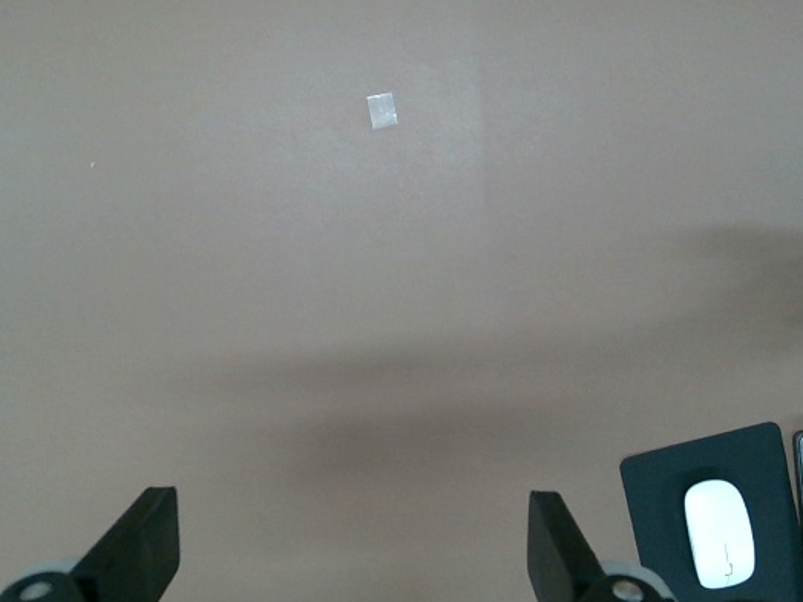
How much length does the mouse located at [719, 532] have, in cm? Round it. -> 11 centimeters
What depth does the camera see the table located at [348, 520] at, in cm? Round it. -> 59 centimeters
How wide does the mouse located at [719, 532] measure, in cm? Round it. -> 6 centimeters
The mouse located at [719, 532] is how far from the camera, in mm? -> 572 millimeters
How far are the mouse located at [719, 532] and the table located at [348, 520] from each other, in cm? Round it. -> 36 centimeters
